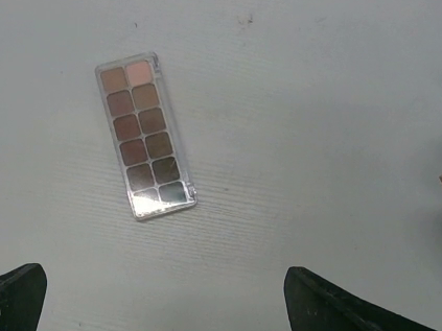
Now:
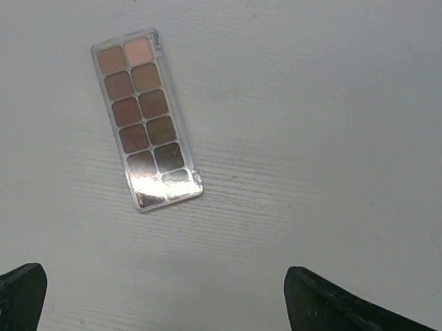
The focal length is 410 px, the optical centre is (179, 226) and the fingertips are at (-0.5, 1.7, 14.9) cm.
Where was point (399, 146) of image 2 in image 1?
[375, 164]
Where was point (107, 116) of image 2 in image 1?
[108, 131]
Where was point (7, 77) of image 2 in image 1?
[14, 92]
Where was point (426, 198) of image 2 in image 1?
[400, 212]
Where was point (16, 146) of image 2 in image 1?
[20, 157]
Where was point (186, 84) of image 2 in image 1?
[182, 103]
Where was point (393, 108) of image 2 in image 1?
[369, 129]
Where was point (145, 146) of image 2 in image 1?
[143, 160]
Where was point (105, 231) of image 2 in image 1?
[103, 238]
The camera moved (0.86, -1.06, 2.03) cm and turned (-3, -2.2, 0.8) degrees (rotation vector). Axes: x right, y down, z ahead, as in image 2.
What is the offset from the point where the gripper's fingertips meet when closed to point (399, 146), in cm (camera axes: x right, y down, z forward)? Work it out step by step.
Same point in image 1: (375, 164)
Lens distortion: small
Without the rotation = (375, 164) rotated by (3, 2.2, -0.8) degrees = (396, 137)
Shift in y = 137 - 146 = -9 px, too small to triangulate
Depth by eye: about 29.6 cm
Right of the camera: about 16.1 cm
Down from the camera: about -5.9 cm
Offset = (right, down, depth) - fingertips = (16.1, -5.9, 29.6) - (-0.5, 1.7, 14.9) = (16.6, -7.6, 14.7) cm
Between the fingers? no
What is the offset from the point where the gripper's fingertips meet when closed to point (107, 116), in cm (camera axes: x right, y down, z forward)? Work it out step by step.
Same point in image 1: (108, 131)
Lens distortion: small
Without the rotation = (108, 131) rotated by (3, 2.2, -0.8) degrees = (122, 110)
Shift in x = 122 - 107 = 15 px
Pixels from centre = 122 - 179 = -57 px
Depth = (focal length * move right - pixels from centre * move ahead) / shift = (410 * 0.86 - (-57) * 2.03) / 15 = (352.6 - (-115.71)) / 15 = 468.31 / 15 = 31.2 cm
Right of the camera = (x - centre x) * depth / focal length = (107 - 179) * 31.2 / 410 = -5.5 cm
Down from the camera = (y - centre y) * depth / focal length = (116 - 226) * 31.2 / 410 = -8.4 cm
Offset = (right, down, depth) - fingertips = (-5.5, -8.4, 31.2) - (-0.5, 1.7, 14.9) = (-5.0, -10.1, 16.3) cm
Between the fingers? no
